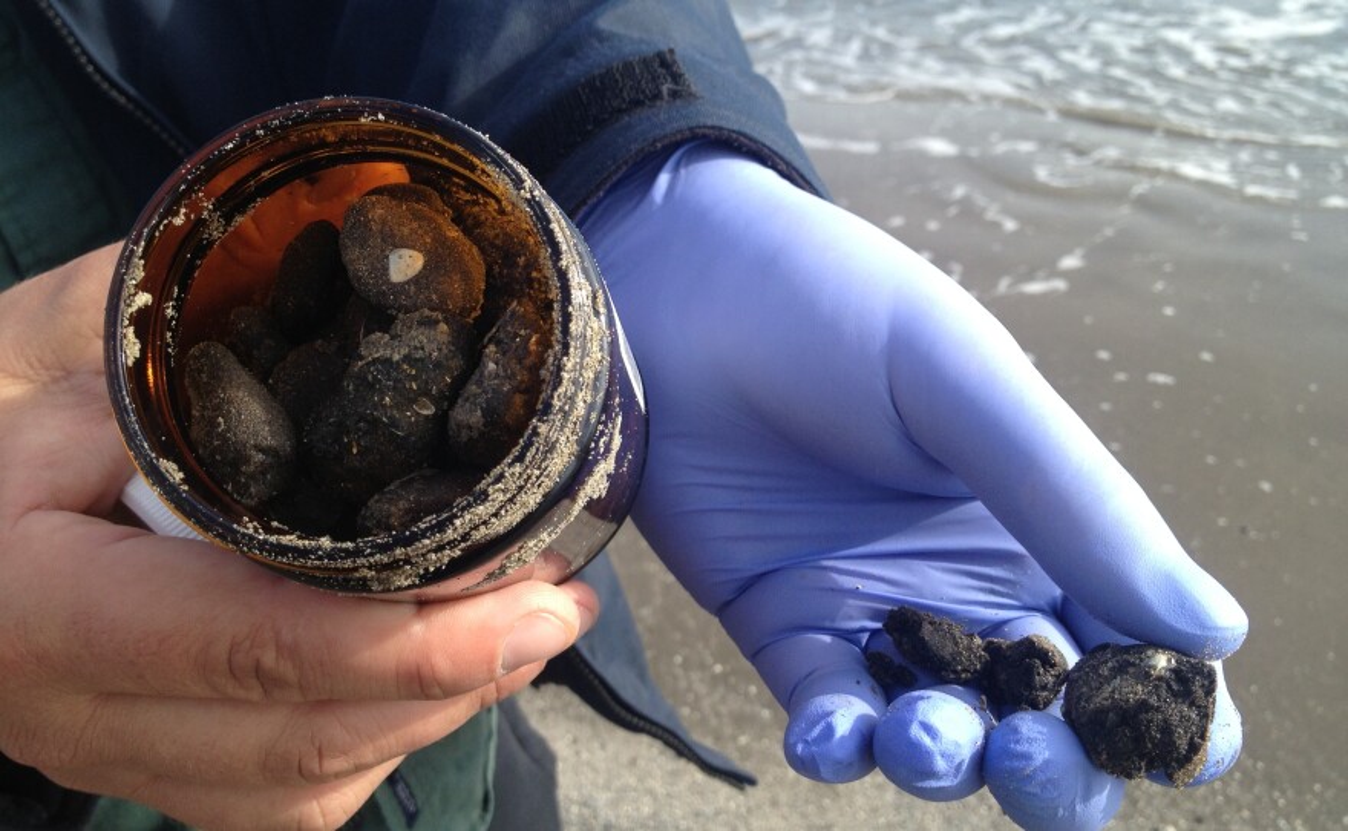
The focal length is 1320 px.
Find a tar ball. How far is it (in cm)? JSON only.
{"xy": [236, 426], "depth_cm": 21.5}
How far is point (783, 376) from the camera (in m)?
0.290
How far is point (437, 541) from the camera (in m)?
0.196
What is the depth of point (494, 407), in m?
0.209
